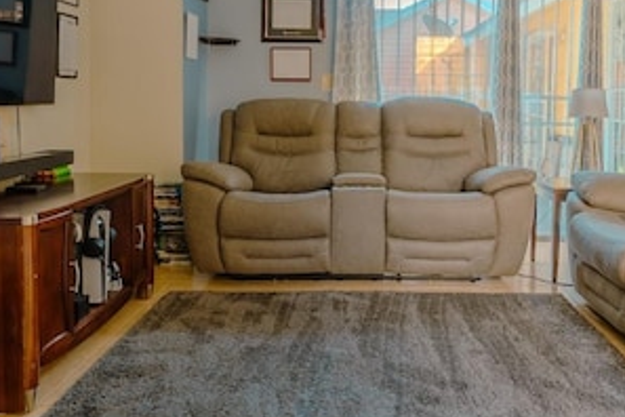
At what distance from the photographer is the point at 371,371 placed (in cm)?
232

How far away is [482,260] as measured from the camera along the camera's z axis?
10.9 ft

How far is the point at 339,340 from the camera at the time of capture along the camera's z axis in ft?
8.60

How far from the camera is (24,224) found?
201 centimetres

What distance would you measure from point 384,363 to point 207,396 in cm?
69

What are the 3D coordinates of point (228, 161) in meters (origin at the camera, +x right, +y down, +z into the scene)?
(-0.56, -0.34, 3.90)

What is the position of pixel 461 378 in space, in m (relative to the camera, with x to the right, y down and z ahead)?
(0.58, 0.63, 2.25)

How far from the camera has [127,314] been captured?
9.89 feet

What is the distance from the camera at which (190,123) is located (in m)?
3.99

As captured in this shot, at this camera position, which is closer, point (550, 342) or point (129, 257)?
point (550, 342)

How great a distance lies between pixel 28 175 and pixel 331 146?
1.84 metres

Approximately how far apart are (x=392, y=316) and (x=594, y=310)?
1001 mm

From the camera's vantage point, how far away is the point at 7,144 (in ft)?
9.43

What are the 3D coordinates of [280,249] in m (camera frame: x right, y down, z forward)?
(-0.17, 0.21, 3.35)

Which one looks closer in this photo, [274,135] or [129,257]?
[129,257]

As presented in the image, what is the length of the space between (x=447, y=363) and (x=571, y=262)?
111 cm

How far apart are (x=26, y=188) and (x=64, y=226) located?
443mm

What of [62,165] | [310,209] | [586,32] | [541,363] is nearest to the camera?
[541,363]

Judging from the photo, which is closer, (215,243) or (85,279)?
(85,279)

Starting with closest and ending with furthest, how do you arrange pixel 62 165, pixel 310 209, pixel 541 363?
pixel 541 363 → pixel 62 165 → pixel 310 209

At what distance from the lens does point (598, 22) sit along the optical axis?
3.88 metres

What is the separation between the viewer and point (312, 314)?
115 inches

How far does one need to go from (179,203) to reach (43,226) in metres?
1.51
